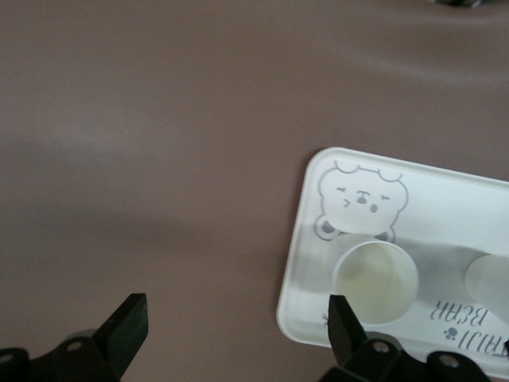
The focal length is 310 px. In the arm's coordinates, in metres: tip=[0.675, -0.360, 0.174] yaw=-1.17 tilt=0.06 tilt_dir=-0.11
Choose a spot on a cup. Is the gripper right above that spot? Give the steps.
Cup: pixel (375, 274)
Spot straight below the gripper: (243, 244)
Gap right in the image ≈ 0.148 m
Gap up in the image ≈ -0.038 m
Image right, in the arm's axes = (cos(yaw), sin(yaw)) = (cos(-1.17), sin(-1.17)) = (0.390, -0.921)
Image up, in the arm's axes = (-sin(yaw), cos(yaw)) = (0.921, 0.390)
Move = gap right · image right + gap up · image up = 0.148 · (0.390, -0.921) + (-0.038) · (0.921, 0.390) = (0.023, -0.151) m
Target = tip + move = (0.675, -0.360) + (0.023, -0.151) = (0.698, -0.511) m
Length of the move = √(0.023² + (-0.151)²) = 0.153 m
Lined up (within 0.02 m)? 0.153 ≥ 0.02, so no
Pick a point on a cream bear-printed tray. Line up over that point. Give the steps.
Cream bear-printed tray: pixel (446, 216)
Spot straight below the gripper: (243, 244)
Gap right in the image ≈ 0.231 m
Gap up in the image ≈ 0.025 m
Image right, in the arm's axes = (cos(yaw), sin(yaw)) = (cos(-1.17), sin(-1.17)) = (0.390, -0.921)
Image up, in the arm's axes = (-sin(yaw), cos(yaw)) = (0.921, 0.390)
Move = gap right · image right + gap up · image up = 0.231 · (0.390, -0.921) + 0.025 · (0.921, 0.390) = (0.113, -0.203) m
Target = tip + move = (0.675, -0.360) + (0.113, -0.203) = (0.788, -0.563) m
Length of the move = √(0.113² + (-0.203)²) = 0.232 m
Lined up already (within 0.02 m)? 0.232 ≥ 0.02, so no
